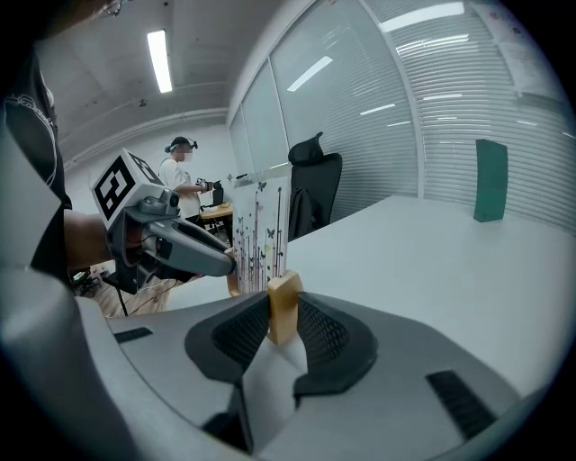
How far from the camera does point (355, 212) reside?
2.990 feet

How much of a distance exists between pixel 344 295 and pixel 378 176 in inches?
31.21

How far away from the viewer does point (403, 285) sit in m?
0.163

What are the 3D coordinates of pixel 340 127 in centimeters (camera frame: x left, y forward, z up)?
(-36.5, 76.1, 67.6)

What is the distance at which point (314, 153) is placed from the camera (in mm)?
758

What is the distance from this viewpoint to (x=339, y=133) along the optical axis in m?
0.788

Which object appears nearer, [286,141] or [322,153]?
[322,153]

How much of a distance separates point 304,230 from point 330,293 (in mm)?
573

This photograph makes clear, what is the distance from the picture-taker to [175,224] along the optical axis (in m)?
0.144

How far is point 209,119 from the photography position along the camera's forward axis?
2.515 m

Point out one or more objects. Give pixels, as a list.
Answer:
- person (184,176)

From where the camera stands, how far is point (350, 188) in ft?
2.907

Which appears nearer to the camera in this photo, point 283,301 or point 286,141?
point 283,301

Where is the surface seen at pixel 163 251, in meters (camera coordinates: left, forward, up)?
(0.126, 0.110, -0.025)

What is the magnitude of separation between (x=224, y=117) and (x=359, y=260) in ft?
13.288

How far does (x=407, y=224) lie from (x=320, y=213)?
1.584 ft

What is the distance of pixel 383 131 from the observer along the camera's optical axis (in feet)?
1.813

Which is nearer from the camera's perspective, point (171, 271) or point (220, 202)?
point (171, 271)
